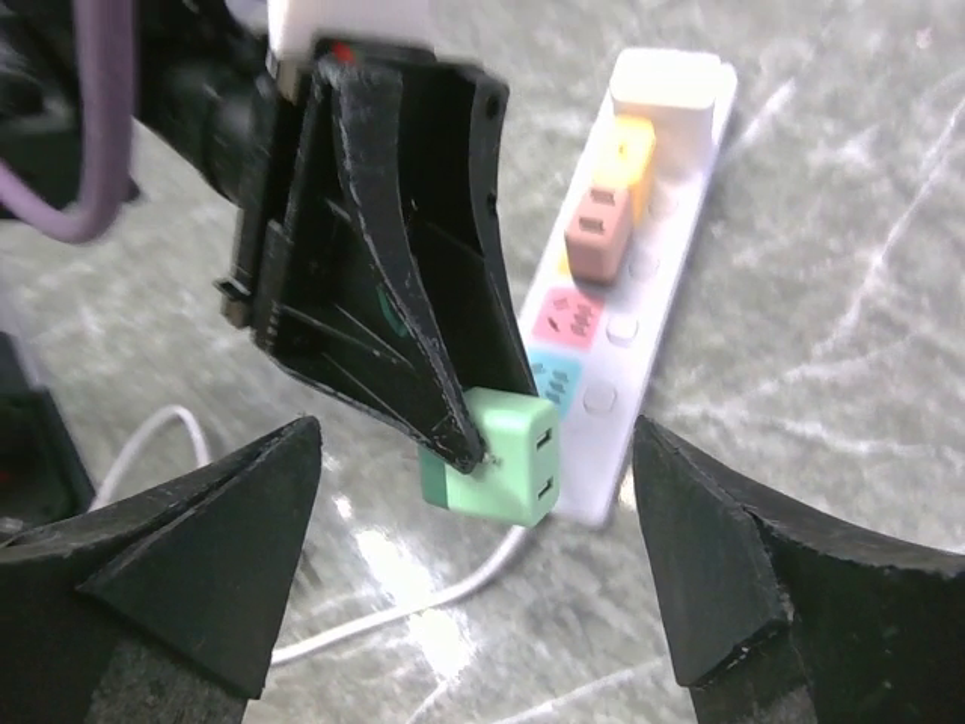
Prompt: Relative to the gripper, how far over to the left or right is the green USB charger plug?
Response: 0.4 inches right

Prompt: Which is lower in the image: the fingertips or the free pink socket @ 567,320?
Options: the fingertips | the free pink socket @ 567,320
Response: the fingertips

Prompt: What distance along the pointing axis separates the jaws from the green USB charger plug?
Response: 0.4 inches

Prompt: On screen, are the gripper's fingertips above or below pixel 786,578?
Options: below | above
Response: above

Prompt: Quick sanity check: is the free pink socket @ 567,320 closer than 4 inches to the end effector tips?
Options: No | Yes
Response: No

